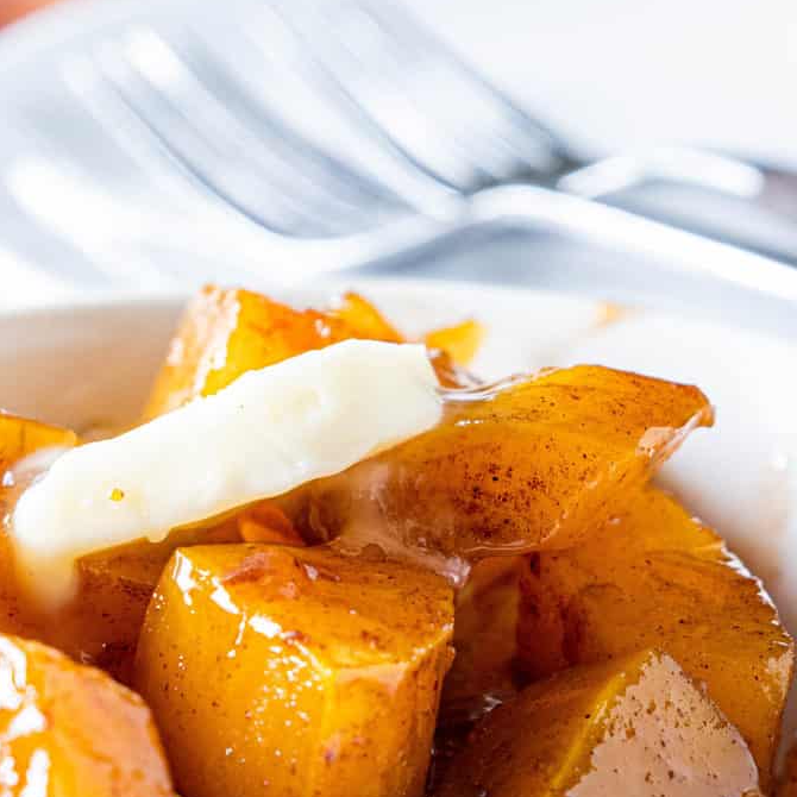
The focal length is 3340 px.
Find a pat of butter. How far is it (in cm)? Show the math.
Location: (223, 452)
Opposite edges: (13, 544), (428, 369)
Size in pixels = sqrt((428 - 13)^2 + (544 - 369)^2) = 450 px
Real size: about 4.3 cm
Depth = focal length * real size / size in pixels = 3340 * 4.3 / 450 = 31.9 cm
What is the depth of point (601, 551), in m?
0.339
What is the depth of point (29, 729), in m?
0.282
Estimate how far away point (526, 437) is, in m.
0.323
